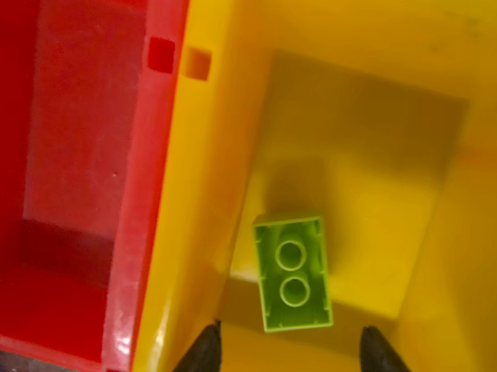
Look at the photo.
Operator: so is the green lego at pixel 287,236 within 8 cm of the fingertips in a straight line or what? (Y/N)
Robot: Y
Operator: Will the fingertips stop short of the red container at pixel 38,66 if the gripper is pushed forward 12 cm? (Y/N)
Robot: N
Operator: To put the green lego at pixel 287,236 where the red container at pixel 38,66 is, should it go right or left in the photo?
Robot: left
Operator: Picture-wise, is the red container at pixel 38,66 up or down from the green lego at pixel 287,236?
Robot: up
